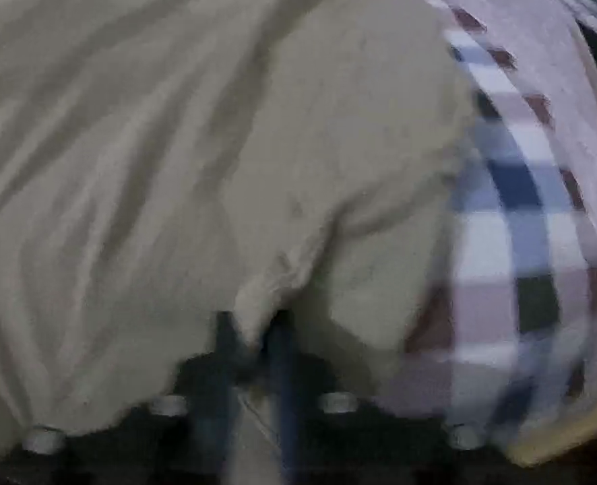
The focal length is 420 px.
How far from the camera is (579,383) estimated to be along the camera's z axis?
13.5 centimetres

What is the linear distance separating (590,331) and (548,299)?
1.11 inches

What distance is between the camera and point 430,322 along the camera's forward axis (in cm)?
13.4

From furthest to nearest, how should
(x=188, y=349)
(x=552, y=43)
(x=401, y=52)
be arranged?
1. (x=552, y=43)
2. (x=401, y=52)
3. (x=188, y=349)

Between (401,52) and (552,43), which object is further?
(552,43)

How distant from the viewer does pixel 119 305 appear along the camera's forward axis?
12.8 cm

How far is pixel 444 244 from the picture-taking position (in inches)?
5.56

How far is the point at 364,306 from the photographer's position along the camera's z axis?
0.420ft

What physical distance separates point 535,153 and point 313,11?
142 mm

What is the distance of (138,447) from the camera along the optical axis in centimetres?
6.5

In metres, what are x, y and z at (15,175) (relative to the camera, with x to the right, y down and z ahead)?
(-0.111, -0.025, 0.136)

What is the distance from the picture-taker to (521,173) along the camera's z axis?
0.530 feet

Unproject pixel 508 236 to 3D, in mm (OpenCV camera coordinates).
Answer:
(83, -1, 149)

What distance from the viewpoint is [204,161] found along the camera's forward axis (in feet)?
0.498

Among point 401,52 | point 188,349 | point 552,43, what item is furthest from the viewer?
point 552,43

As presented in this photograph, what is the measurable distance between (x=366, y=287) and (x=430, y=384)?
0.040 meters

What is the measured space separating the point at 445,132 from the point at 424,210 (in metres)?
0.037

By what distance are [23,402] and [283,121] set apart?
0.145m

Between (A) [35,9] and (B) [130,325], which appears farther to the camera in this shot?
(A) [35,9]

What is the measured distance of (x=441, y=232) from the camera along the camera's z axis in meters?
0.140

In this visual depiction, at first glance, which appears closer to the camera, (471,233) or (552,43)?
(471,233)

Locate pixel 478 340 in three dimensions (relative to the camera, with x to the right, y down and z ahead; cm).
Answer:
(6.4, 3.5, 13.5)

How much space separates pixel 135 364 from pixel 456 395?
0.107 metres
